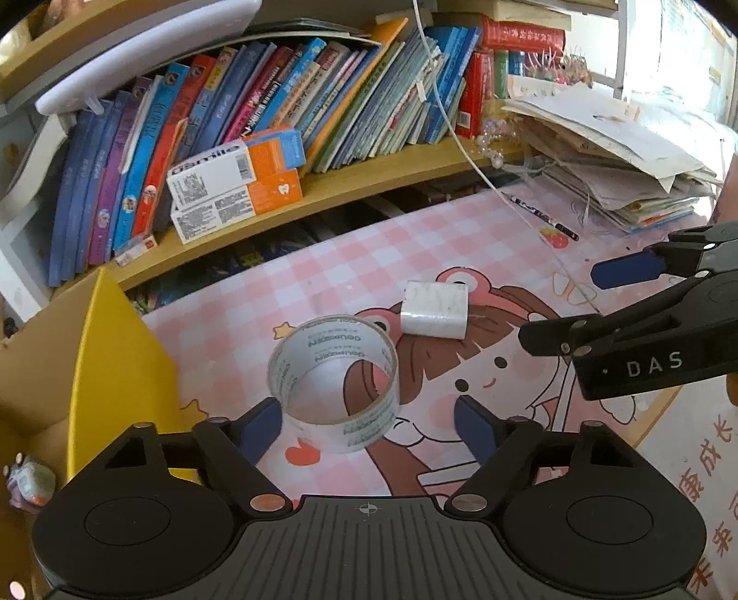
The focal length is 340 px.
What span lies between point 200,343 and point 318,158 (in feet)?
0.872

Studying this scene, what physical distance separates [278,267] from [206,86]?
0.738 ft

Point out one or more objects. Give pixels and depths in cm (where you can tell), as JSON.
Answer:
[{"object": "pink checked desk mat", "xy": [369, 259], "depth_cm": 34.0}, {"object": "white plug charger", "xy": [435, 309], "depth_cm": 25.1}, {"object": "yellow cardboard box", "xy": [111, 369], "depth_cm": 16.2}, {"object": "clear tape roll", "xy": [333, 379]}]

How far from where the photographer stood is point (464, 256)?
13.07 inches

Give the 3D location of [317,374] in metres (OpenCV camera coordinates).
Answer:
(-0.040, 0.042, 0.254)

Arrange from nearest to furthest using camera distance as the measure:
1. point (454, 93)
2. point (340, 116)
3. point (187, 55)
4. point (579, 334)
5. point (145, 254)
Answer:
point (579, 334)
point (187, 55)
point (145, 254)
point (340, 116)
point (454, 93)

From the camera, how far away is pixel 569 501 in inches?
2.10

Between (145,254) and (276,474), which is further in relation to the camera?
(145,254)

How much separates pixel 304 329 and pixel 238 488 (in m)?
0.171

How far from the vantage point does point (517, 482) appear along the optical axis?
6.5 centimetres

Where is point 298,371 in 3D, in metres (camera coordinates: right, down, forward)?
(-0.052, 0.038, 0.244)

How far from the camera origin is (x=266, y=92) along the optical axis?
30.5 centimetres

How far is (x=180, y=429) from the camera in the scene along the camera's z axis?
225mm

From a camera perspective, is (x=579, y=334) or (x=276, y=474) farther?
(x=276, y=474)

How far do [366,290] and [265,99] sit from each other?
24.2cm

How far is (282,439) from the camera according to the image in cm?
22.0

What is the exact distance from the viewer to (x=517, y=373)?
23.6 centimetres

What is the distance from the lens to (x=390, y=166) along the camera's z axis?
0.403 metres
